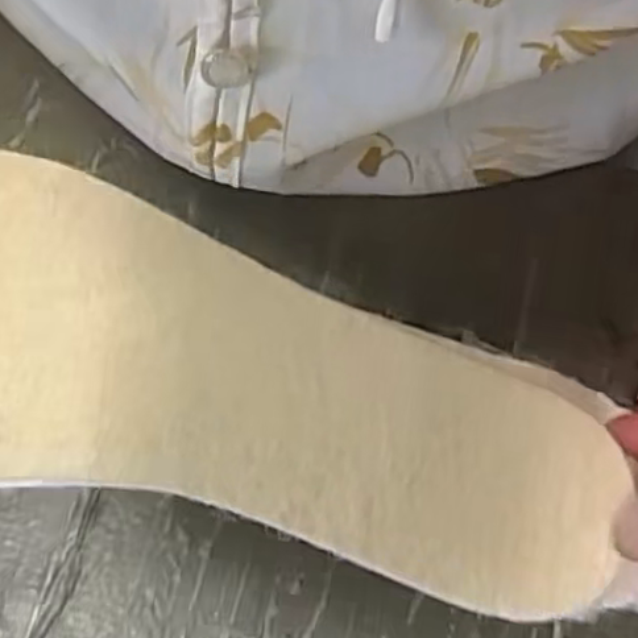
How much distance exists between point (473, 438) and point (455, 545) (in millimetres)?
31

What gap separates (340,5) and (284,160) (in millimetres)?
49

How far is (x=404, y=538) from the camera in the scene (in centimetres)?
25.5

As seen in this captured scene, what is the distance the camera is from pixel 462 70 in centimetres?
22.9

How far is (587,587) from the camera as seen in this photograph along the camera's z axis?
25.1 centimetres

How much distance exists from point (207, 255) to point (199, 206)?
36 millimetres

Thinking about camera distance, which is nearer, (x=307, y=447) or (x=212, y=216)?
(x=307, y=447)

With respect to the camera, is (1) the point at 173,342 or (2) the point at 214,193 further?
(2) the point at 214,193

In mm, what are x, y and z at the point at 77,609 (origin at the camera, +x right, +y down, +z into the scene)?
(-72, 86, 260)

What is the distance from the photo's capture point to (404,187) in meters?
0.29

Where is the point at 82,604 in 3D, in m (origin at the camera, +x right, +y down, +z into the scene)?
(-0.070, 0.084, 0.261)

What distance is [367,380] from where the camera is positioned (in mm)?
263

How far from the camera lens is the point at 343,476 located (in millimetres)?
258

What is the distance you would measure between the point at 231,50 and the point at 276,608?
162 mm

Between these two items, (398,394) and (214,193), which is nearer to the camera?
(398,394)

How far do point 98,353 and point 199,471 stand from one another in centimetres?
4.6

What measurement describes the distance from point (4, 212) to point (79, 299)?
0.04 m

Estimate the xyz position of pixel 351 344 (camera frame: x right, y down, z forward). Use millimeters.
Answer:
(9, 7, 266)

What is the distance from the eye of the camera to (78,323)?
26.1 cm

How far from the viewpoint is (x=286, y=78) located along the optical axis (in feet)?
0.77

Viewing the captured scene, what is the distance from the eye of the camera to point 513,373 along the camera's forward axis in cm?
27.0
